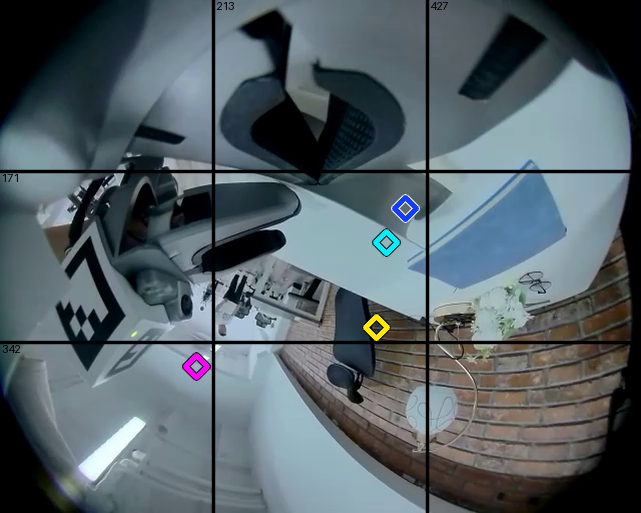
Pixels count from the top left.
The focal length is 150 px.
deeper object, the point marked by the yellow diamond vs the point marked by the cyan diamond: the point marked by the yellow diamond
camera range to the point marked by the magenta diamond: 182.0 centimetres
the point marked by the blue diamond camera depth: 15.4 centimetres
